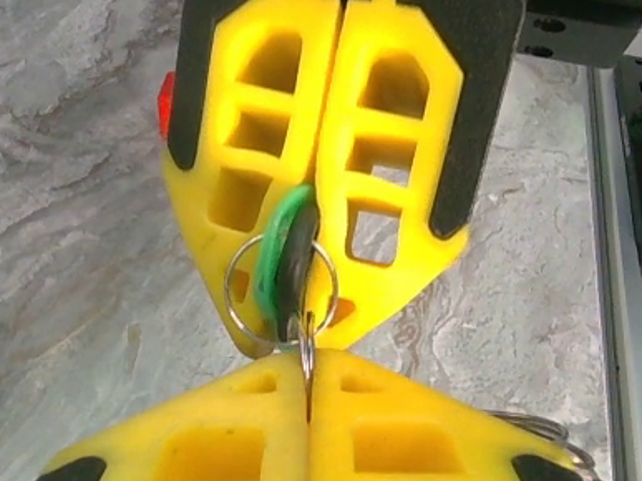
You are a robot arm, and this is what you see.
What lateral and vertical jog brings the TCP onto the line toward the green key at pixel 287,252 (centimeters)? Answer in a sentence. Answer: You point straight at the green key at pixel 287,252 after moving 0.3 centimetres left and 1.3 centimetres up.
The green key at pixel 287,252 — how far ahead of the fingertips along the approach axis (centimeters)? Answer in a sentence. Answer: The approach depth from the fingertips to the green key at pixel 287,252 is about 1.5 centimetres.
